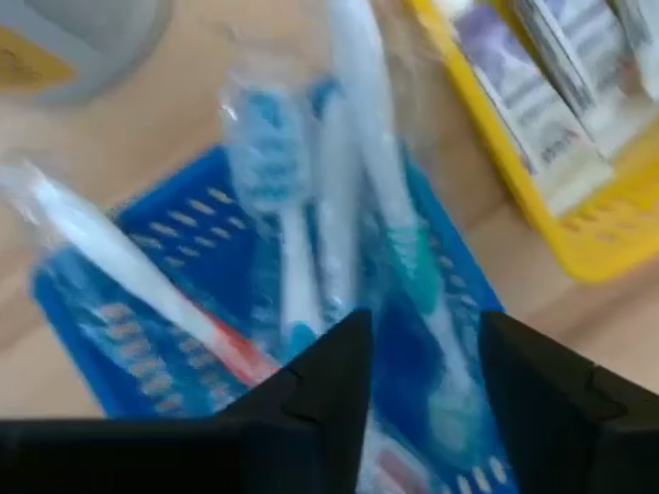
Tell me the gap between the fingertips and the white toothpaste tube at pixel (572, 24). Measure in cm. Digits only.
12.6

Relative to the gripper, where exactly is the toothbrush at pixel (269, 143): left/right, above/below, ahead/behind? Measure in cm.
left 4.0; up 4.2; forward 1.9

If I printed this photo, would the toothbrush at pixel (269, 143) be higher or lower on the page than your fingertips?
higher

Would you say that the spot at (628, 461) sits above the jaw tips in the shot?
no

